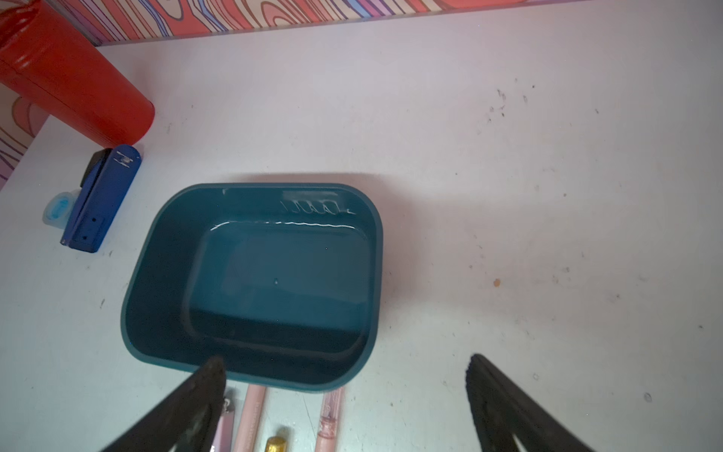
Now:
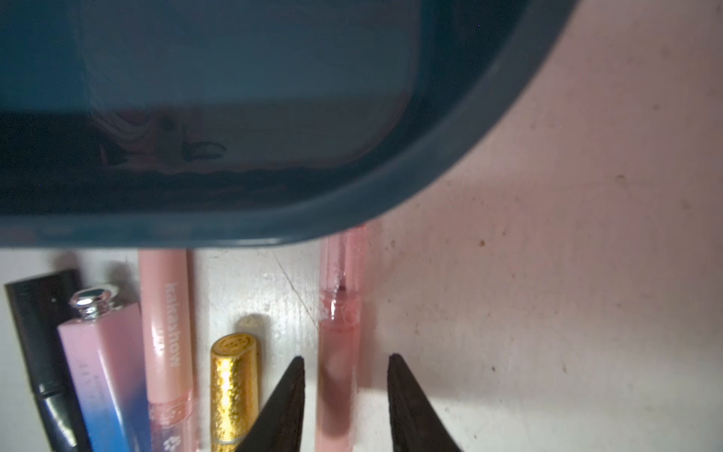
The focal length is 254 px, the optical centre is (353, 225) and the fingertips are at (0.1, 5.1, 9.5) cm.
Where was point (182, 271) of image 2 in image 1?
[261, 397]
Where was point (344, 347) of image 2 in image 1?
[328, 448]
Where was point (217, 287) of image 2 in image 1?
[273, 408]
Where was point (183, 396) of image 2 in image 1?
out of view
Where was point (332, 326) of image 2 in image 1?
[324, 435]
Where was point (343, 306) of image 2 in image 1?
[329, 426]
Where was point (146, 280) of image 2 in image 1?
[248, 398]
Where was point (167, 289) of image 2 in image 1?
[255, 404]
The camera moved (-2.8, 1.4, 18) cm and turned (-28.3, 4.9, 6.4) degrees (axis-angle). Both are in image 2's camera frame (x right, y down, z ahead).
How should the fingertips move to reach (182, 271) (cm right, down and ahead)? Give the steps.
Same point in image 1: (261, 397)
Lens distortion: small
Without the rotation = (261, 397) rotated by (28.3, -4.9, -6.4) degrees = (265, 262)
Parallax in x = 265 - 182 = 83 px
Pixels from centre = 265 - 353 = -88 px
Depth = (focal length × move right - pixels from centre × move ahead) / parallax = (254 × (-2.8) - (-88) × 18) / 83 = (-711.2 - (-1584)) / 83 = 872.8 / 83 = 10.5 cm
Right of the camera = (x - centre x) × depth / focal length = (182 - 353) × 10.5 / 254 = -7.1 cm
Down from the camera = (y - centre y) × depth / focal length = (271 - 225) × 10.5 / 254 = 1.9 cm
From the fingertips = (right, down, depth) - fingertips = (-7.1, 1.9, 10.5) - (0.1, 5.1, 9.5) = (-7.2, -3.2, 1.0) cm
If I closed now, would that point be between the fingertips? no
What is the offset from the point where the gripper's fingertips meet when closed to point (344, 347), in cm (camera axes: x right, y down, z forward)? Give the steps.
Same point in image 1: (328, 448)
Lens distortion: small, but non-square pixels can throw off triangulation
Estimated depth ≈ 10.4 cm
Right of the camera ≈ -0.4 cm
Down from the camera ≈ 4.7 cm
From the fingertips = (right, down, depth) - fingertips = (-0.4, 4.7, 10.4) - (0.1, 5.1, 9.5) = (-0.5, -0.4, 0.9) cm
If I closed now, would that point be between the fingertips? maybe
